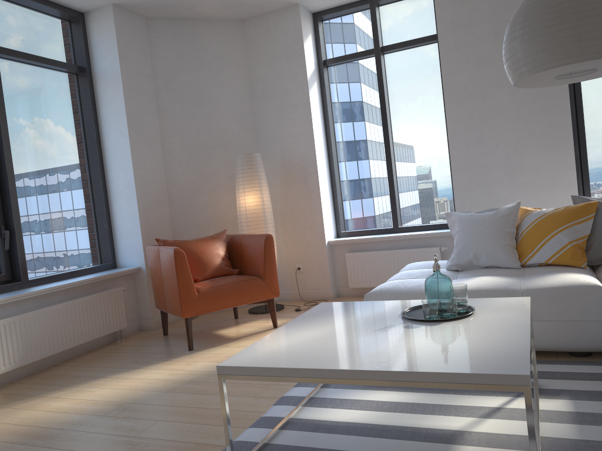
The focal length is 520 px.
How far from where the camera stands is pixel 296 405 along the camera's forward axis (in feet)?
8.58

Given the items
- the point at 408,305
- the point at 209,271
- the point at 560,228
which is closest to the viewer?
the point at 408,305

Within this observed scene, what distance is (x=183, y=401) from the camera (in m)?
2.88

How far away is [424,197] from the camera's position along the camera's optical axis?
533cm

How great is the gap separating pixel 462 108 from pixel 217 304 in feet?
9.00

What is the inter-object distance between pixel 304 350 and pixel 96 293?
2.92 m

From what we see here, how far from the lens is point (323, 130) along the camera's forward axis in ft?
18.1

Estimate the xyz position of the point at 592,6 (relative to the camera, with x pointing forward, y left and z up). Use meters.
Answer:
(2.08, -1.16, 0.88)

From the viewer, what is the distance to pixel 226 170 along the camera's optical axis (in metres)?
5.40

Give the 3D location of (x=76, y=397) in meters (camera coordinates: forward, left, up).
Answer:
(3.17, 1.36, -1.05)

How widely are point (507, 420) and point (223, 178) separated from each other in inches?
151

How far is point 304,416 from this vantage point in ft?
8.12

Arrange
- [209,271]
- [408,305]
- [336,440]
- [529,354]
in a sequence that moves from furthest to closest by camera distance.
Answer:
1. [209,271]
2. [408,305]
3. [336,440]
4. [529,354]

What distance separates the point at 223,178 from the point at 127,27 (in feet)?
5.51

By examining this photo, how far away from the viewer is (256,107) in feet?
18.0

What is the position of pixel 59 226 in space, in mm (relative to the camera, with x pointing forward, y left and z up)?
(4545, 2104, -13)

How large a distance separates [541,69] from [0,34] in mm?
4046

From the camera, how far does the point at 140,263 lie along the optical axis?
15.8 feet

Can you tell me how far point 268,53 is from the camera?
17.7 feet

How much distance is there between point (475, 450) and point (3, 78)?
168 inches

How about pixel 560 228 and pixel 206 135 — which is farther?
pixel 206 135

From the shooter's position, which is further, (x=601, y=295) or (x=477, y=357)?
(x=601, y=295)

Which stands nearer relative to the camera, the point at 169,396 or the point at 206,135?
the point at 169,396
